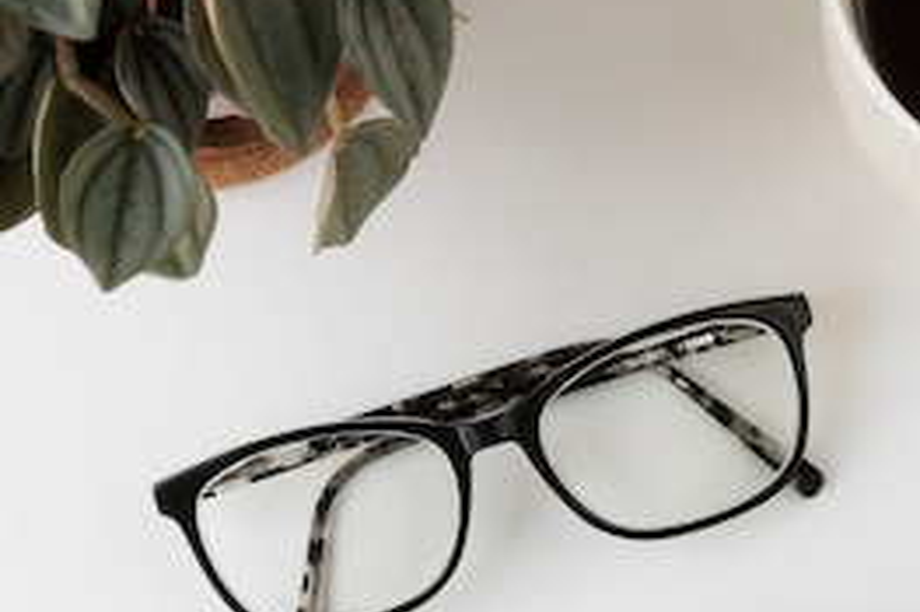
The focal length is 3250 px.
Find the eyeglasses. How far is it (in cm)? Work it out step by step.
Location: (554, 407)
Edge pixels: (197, 554), (806, 372)
Apparent span = √((806 - 197)² + (554 - 372)²) = 636 px
Actual span ≈ 12.4 cm
Distance from the camera = focal length · actual span / apparent span = 3250 · 12.4 / 636 = 63.4 cm
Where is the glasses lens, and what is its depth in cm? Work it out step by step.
Location: (334, 526)
Edge pixels: (204, 547), (460, 505)
Apparent span = √((460 - 204)² + (547 - 505)²) = 259 px
Actual span ≈ 5.1 cm
Distance from the camera = focal length · actual span / apparent span = 3250 · 5.1 / 259 = 64.0 cm
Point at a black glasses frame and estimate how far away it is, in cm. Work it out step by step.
Location: (491, 428)
Edge pixels: (190, 547), (799, 358)
Apparent span = √((799 - 190)² + (547 - 358)²) = 638 px
Actual span ≈ 12.2 cm
Distance from the camera = focal length · actual span / apparent span = 3250 · 12.2 / 638 = 62.1 cm
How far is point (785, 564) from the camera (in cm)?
63.2
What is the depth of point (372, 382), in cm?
63.5
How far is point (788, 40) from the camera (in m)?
0.64
